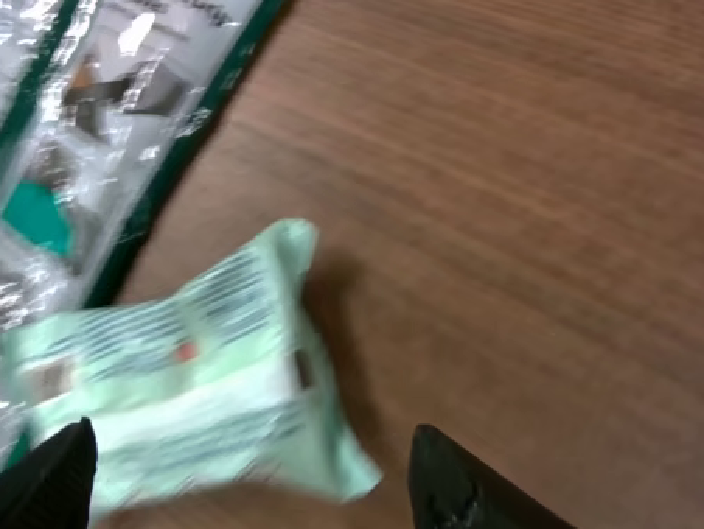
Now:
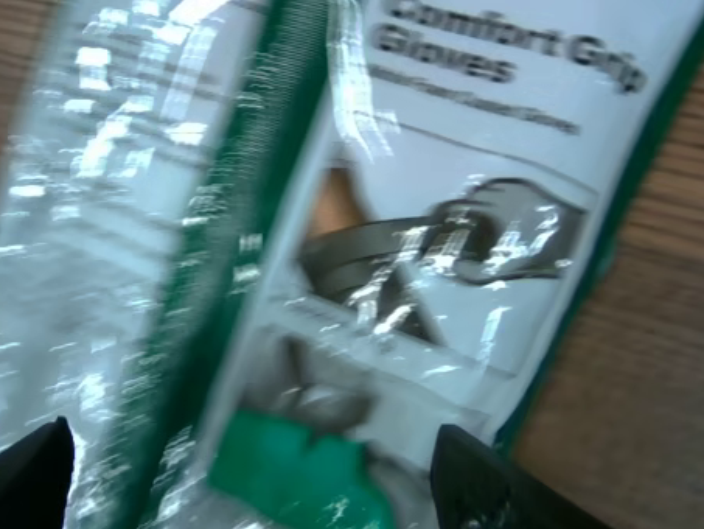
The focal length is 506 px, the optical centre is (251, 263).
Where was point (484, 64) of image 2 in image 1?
[158, 4]
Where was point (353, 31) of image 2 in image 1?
out of view
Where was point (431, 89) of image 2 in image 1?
[134, 16]
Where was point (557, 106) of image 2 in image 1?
[185, 29]
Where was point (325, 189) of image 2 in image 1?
[82, 65]
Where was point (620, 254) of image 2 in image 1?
[228, 121]
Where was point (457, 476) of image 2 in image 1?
on the gripper
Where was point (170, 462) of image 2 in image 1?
out of view
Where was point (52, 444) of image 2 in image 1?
on the gripper
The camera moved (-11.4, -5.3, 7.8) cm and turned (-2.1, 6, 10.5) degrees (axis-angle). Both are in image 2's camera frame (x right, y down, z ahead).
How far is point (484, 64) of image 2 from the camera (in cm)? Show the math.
Match in image 1: (158, 4)
Lens distortion: small
Without the rotation = (158, 4) rotated by (2.1, -6, -10.5) degrees = (49, -1)
Parallax in x = 49 - 484 = -435 px
Pixels from centre = 49 - 251 = -202 px
Depth = (focal length * move right - pixels from centre * move ahead) / parallax = (506 * (-11.4) - (-202) * 7.8) / (-435) = (-5768.4 - (-1575.6)) / (-435) = -4192.8 / (-435) = 9.6 cm
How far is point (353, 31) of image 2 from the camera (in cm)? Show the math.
Match in image 1: out of view, so can't triangulate
Depth by eye ~ 10.1 cm
